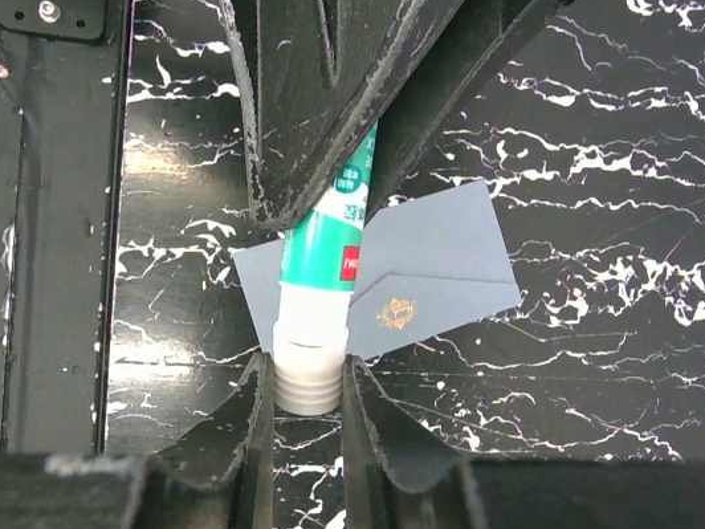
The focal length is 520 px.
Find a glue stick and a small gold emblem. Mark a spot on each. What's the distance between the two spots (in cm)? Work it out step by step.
Glue stick: at (321, 248), depth ≈ 12.4 cm
Small gold emblem: at (398, 312), depth ≈ 41.4 cm
Gap across the image ≈ 6.8 cm
Depth gap = 41.4 − 12.4 = 29.0 cm
Total distance = √(gap across the image² + depth gap²) = √(6.8² + 29.0²) = 29.8 cm
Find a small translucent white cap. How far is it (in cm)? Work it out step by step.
Position in the image: (309, 370)
Edge pixels: (274, 367), (341, 373)
Span in the image = √((341 − 274)² + (373 − 367)²) = 67 px
Real span ≈ 1.7 cm
Depth = focal length × real span ÷ span in the image = 520 × 1.7 ÷ 67 = 13.2 cm
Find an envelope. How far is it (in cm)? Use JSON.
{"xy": [436, 272], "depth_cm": 42.0}
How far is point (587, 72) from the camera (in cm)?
45.9
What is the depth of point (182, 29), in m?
0.389
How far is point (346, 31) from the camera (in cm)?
10.5
